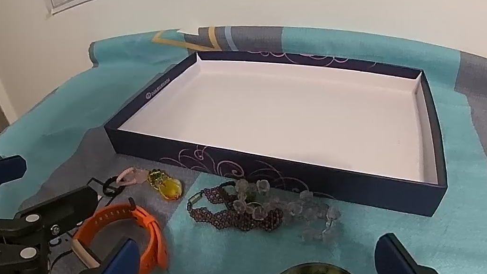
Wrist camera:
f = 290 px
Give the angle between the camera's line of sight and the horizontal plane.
37°
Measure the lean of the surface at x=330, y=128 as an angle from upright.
89°
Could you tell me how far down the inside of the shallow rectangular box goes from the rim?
1 inch
